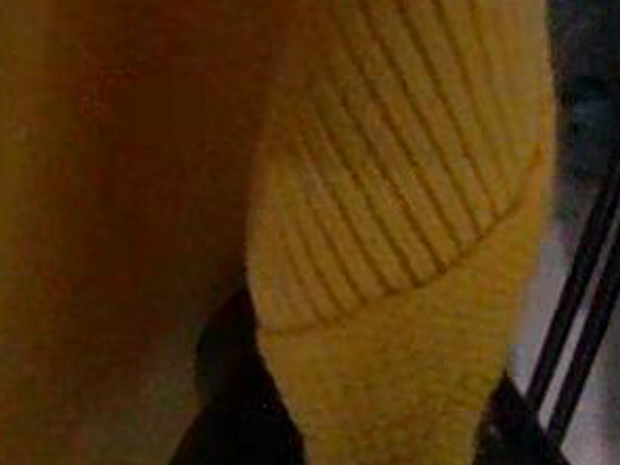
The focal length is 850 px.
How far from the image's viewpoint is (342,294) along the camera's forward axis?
2.23 inches

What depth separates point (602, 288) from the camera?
64.4 centimetres

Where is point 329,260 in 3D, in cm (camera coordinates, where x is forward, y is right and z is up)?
(5.7, 0.1, -0.2)

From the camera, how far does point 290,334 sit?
58 millimetres

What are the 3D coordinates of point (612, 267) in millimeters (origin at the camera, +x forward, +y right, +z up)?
(634, 222, -26)

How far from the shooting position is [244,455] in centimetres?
6.1

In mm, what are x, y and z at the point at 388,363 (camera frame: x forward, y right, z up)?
(56, 5, -9)

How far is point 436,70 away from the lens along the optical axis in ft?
0.180

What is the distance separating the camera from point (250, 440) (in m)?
0.062

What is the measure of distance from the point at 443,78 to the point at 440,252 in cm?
1.1

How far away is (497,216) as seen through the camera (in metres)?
0.058

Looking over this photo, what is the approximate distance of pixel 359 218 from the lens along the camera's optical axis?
0.183 ft

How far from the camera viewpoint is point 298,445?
60mm
